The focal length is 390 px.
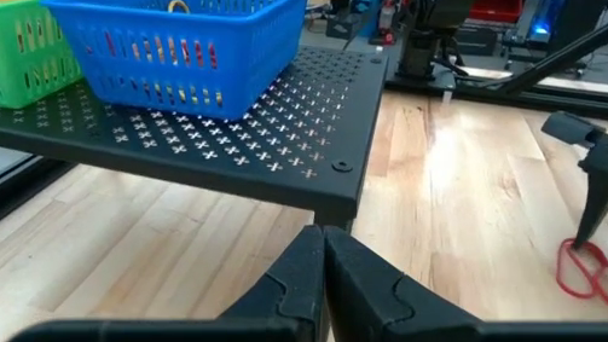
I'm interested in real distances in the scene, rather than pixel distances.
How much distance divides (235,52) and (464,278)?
247 millimetres

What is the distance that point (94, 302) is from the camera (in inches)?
10.56

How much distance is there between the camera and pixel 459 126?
1.806ft

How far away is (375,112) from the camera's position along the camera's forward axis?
0.237 metres

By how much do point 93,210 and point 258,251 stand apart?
0.162 meters

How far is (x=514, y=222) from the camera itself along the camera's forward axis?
374 mm

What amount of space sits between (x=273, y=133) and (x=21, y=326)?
0.215 m

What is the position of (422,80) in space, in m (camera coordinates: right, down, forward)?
(0.188, -0.144, 0.634)

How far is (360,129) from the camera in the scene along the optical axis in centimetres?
21.5

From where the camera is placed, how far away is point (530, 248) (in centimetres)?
34.6

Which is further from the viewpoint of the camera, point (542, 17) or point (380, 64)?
point (542, 17)

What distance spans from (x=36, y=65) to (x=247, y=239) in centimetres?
19.7

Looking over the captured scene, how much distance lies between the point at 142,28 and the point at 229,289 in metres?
0.188

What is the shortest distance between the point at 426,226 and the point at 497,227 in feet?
0.221

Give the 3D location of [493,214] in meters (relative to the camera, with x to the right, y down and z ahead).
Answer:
(0.183, 0.042, 0.384)

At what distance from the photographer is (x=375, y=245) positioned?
33.7 centimetres

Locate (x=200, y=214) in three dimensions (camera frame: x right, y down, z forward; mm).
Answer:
(-96, 40, 357)

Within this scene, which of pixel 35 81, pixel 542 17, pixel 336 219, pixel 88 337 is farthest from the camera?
pixel 542 17

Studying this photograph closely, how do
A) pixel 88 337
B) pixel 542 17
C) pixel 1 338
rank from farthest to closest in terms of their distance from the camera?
pixel 542 17 > pixel 1 338 > pixel 88 337

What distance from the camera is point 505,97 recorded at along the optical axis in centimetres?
62.1

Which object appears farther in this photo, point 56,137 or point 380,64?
point 380,64

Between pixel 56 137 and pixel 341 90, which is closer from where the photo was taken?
pixel 56 137

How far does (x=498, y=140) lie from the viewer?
1.707 feet
